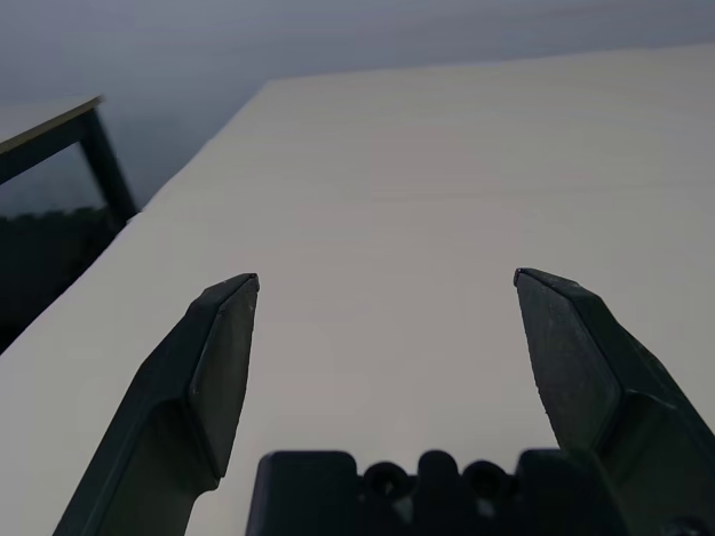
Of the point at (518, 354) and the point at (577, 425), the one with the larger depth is the point at (518, 354).
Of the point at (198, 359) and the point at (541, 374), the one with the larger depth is the point at (541, 374).
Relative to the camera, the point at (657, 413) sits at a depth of 8 cm.
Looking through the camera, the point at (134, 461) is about 7 cm away.
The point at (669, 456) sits 7 cm from the camera.
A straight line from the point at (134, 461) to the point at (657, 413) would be 9 cm long.
